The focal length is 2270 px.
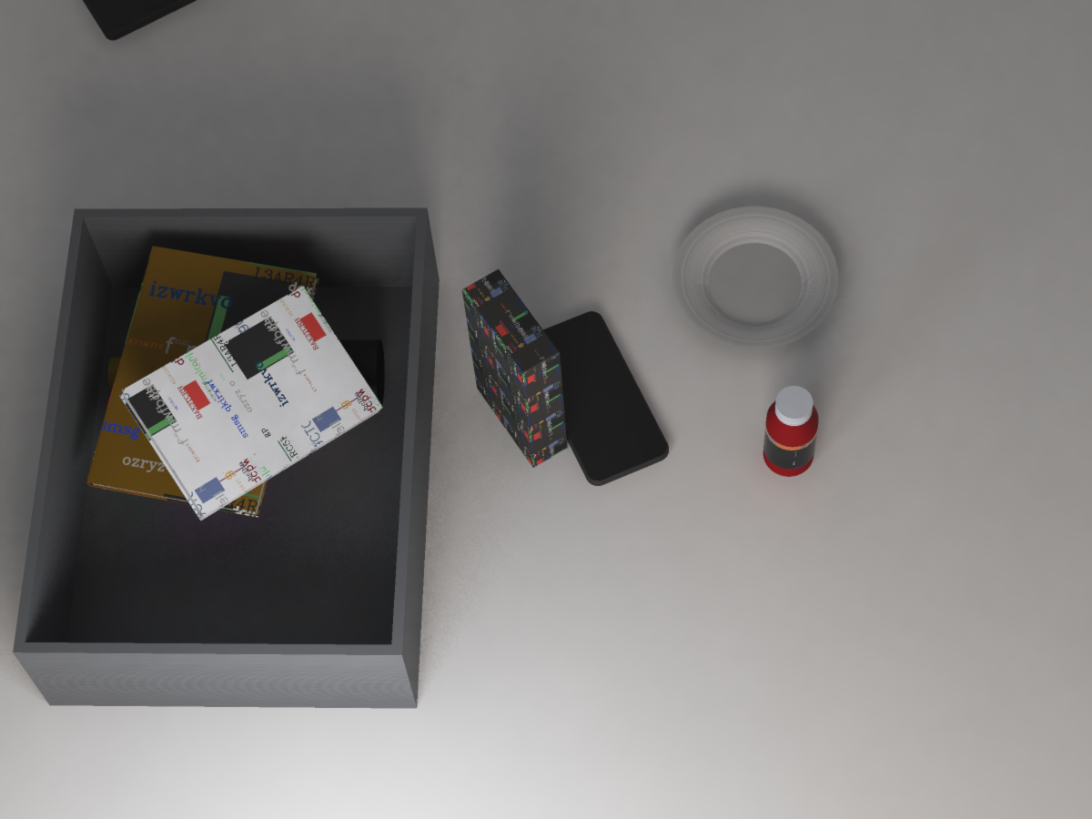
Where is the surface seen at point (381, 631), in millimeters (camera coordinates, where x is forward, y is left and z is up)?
(1865, 135, -182)

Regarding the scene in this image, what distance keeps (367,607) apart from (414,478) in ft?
0.429

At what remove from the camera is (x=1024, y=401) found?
6.359ft

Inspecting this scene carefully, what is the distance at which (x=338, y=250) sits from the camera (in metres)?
1.961

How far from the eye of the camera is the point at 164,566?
1.900 metres

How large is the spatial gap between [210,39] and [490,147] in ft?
0.970

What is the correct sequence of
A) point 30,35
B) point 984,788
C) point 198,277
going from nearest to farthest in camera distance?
point 984,788, point 198,277, point 30,35

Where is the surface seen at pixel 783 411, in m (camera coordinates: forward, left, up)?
(1.837, -0.192, -0.002)

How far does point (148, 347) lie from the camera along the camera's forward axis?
6.202 feet

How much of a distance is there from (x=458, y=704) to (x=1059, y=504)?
526mm

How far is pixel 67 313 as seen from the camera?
1880 mm

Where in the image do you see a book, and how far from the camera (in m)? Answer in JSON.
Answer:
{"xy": [250, 402], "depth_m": 1.839}

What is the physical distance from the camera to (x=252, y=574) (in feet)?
6.212

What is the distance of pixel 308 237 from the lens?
1.943 metres

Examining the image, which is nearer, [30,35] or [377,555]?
[377,555]

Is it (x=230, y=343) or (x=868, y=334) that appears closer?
(x=230, y=343)

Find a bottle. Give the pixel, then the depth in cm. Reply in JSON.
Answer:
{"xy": [791, 432], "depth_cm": 185.1}

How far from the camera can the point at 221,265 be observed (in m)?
1.908

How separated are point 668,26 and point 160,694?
2.584ft
